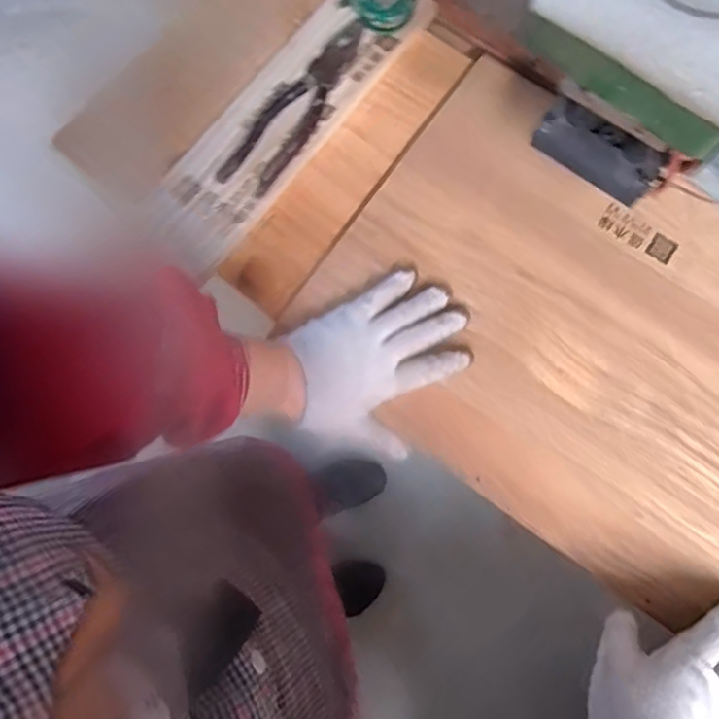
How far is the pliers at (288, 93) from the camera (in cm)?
54.0
